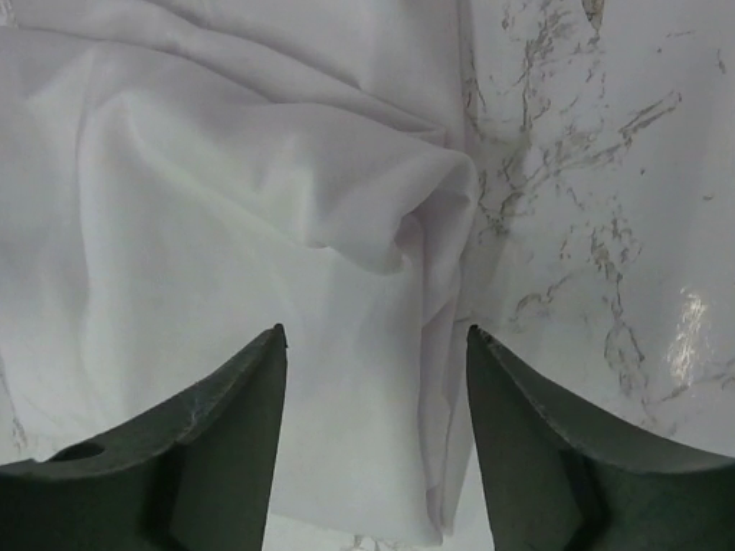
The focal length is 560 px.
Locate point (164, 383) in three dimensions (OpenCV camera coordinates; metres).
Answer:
(-0.080, 0.043, 0.226)

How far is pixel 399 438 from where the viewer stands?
0.686 ft

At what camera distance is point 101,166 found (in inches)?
7.76

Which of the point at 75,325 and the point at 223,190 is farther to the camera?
the point at 75,325

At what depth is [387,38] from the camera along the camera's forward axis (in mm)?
194

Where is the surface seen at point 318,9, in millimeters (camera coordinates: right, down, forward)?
(-18, -97, 204)

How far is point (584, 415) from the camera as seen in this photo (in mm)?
89

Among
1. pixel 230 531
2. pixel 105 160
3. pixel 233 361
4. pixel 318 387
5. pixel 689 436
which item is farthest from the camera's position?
pixel 318 387

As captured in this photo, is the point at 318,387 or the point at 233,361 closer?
the point at 233,361

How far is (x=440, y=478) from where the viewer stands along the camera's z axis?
0.680 feet

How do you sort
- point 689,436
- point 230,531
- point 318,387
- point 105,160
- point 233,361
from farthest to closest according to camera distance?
point 318,387, point 105,160, point 689,436, point 233,361, point 230,531

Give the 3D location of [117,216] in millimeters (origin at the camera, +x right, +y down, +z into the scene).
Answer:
(-90, -21, 205)

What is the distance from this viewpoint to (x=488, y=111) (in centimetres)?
18.3

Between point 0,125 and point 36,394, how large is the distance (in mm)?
118

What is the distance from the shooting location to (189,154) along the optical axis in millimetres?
186

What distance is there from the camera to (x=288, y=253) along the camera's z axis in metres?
0.203

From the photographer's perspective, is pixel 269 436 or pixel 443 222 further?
pixel 443 222

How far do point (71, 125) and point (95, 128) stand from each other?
0.032 metres

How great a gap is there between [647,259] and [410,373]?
0.280 feet

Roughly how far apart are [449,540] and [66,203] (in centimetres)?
19.8

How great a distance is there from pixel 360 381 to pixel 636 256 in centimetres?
10.3

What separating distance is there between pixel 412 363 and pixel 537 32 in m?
0.115

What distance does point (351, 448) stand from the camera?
0.219 m
